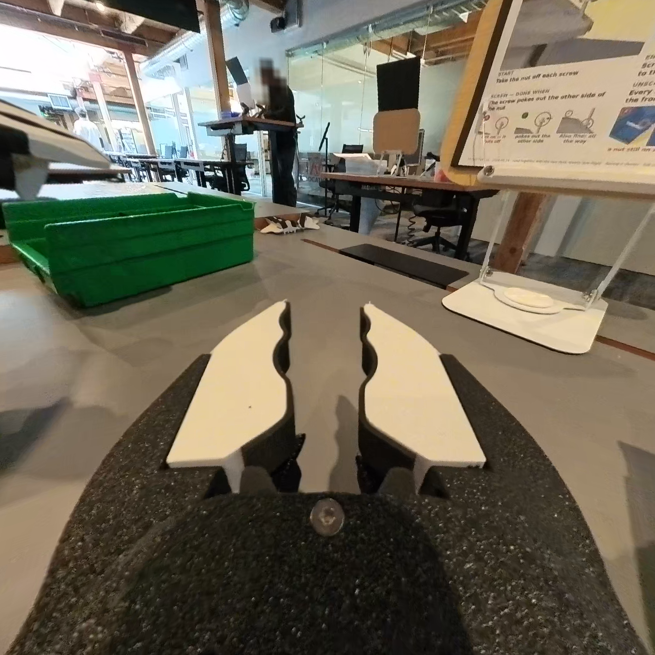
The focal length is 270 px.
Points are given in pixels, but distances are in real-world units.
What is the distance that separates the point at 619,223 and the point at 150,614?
399.9 cm

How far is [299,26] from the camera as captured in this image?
14.351ft

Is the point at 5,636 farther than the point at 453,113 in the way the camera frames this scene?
No

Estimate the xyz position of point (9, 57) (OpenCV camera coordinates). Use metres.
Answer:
(-5.044, -4.282, 4.358)

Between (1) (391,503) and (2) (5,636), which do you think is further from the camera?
(2) (5,636)

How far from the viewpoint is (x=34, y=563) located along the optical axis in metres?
0.134

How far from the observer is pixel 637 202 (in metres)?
2.531

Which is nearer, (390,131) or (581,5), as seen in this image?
(581,5)

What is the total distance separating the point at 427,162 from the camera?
3.251 metres

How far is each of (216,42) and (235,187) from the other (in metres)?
2.199

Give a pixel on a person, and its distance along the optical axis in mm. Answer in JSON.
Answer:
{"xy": [281, 142], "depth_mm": 3240}

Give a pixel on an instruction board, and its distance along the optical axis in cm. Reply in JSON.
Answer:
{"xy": [567, 88], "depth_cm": 30.7}

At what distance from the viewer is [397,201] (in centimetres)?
187.5

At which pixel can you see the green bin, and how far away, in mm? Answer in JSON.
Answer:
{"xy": [142, 244], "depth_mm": 353}

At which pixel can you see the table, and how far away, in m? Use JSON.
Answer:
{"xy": [319, 283], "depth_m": 0.447}

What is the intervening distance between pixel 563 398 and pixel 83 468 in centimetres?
37.1

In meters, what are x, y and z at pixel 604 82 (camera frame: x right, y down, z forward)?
(0.292, -0.259, 0.290)

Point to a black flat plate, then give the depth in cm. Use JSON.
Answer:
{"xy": [404, 264], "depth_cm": 54.9}

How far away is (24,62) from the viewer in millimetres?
4466

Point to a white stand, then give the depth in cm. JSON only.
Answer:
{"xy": [524, 319], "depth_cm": 36.0}

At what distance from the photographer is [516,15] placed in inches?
12.76

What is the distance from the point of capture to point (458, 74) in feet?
10.906

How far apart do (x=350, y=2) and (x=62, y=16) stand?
4.786 metres
